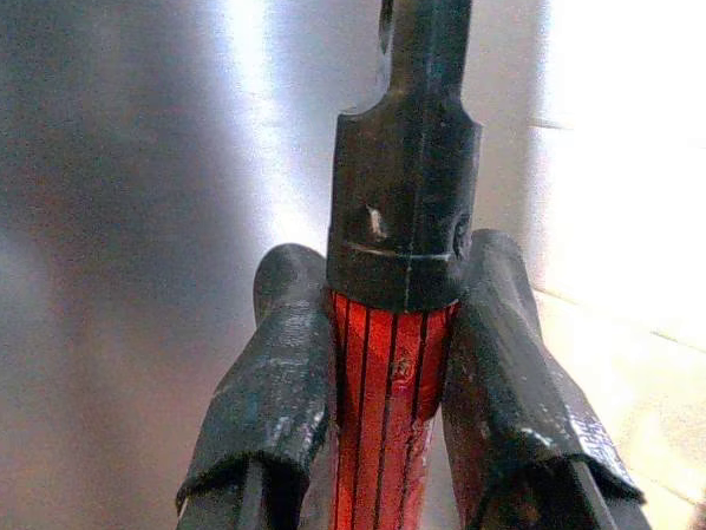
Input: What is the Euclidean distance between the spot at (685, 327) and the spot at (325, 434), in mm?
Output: 655
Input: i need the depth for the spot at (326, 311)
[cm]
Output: 7.8
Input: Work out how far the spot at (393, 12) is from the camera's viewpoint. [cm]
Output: 6.1
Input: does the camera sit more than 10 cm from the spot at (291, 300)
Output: No.
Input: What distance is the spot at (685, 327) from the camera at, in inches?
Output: 22.7
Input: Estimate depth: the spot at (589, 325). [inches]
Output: 26.3
